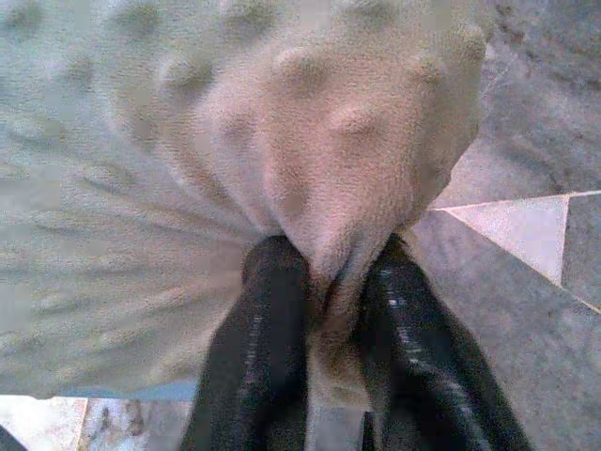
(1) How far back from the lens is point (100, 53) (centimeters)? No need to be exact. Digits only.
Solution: 8
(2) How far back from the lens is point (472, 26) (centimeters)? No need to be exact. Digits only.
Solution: 8
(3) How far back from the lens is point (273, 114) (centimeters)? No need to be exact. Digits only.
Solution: 8
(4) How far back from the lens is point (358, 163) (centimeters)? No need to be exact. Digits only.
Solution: 7
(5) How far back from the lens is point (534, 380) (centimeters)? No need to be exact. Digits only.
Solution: 44
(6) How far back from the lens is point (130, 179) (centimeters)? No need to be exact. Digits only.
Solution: 9
